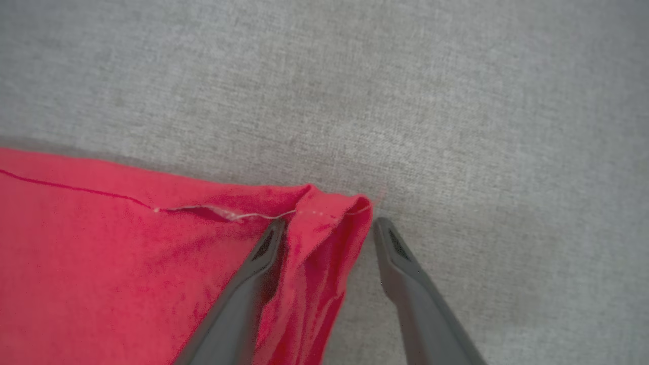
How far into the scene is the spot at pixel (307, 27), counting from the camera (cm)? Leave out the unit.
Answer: 11.3
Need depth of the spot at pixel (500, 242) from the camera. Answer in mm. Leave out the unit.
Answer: 111
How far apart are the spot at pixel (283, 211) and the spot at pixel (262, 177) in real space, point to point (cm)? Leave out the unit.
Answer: 1.8
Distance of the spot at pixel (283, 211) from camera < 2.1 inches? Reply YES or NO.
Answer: NO
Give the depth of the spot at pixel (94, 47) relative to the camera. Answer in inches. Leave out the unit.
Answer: 4.1
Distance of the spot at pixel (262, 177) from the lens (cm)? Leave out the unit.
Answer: 10.4
